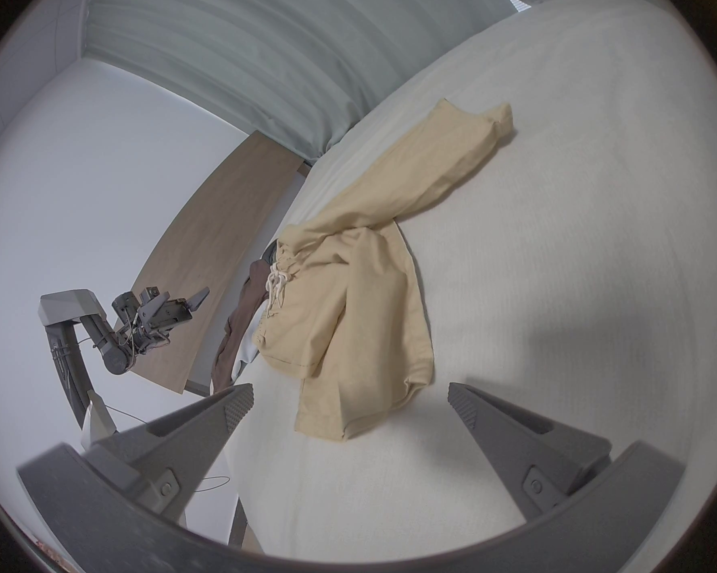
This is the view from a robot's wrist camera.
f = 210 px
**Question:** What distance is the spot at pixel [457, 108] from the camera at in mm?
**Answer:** 241

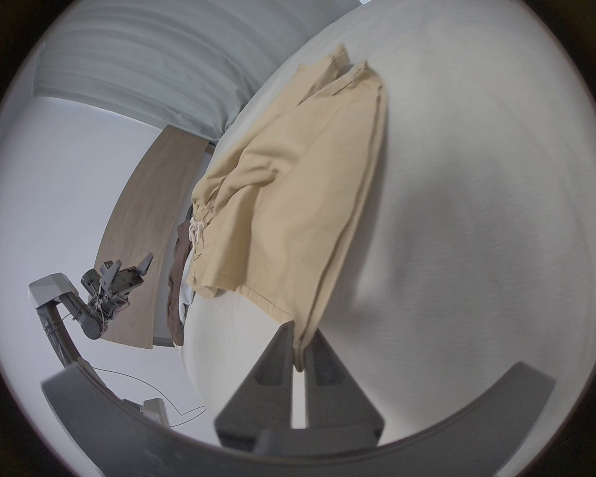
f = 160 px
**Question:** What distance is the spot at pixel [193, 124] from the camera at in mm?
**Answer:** 973

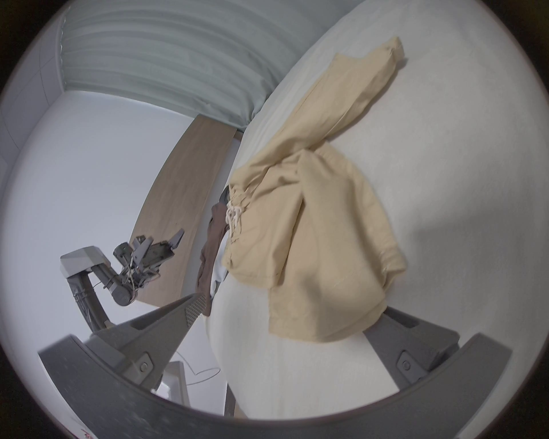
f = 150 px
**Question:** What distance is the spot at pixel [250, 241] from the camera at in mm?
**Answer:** 300

